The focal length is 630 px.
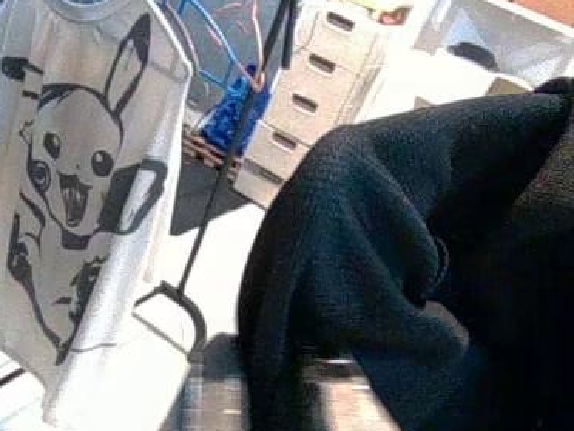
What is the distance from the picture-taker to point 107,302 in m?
0.752

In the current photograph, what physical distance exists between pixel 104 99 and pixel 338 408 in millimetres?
728

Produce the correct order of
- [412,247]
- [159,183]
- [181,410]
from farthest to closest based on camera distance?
[159,183], [412,247], [181,410]

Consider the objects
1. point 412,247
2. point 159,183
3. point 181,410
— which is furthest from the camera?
point 159,183

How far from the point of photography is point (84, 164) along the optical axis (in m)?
0.769

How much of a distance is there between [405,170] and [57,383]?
2.654 ft

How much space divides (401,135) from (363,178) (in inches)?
0.74

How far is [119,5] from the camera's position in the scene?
724 mm

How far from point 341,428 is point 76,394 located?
797mm

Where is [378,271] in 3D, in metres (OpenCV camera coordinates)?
(0.013, 0.008, 0.093)

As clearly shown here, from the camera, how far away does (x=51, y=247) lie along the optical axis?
81.5 centimetres

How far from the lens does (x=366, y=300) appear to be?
0.091 m

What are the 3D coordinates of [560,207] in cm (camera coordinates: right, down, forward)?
(4.8, -0.1, 11.5)

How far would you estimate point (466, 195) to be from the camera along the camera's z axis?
0.124m

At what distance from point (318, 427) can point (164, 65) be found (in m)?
0.689

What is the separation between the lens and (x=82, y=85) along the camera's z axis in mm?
759

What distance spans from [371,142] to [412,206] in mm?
15

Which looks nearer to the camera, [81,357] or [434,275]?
[434,275]

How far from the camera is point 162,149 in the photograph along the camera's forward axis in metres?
0.724

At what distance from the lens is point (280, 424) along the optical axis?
0.267 ft

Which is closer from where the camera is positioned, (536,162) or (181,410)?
(181,410)

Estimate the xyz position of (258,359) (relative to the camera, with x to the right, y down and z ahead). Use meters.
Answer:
(-0.004, 0.019, 0.082)

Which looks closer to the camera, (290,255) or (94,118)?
(290,255)
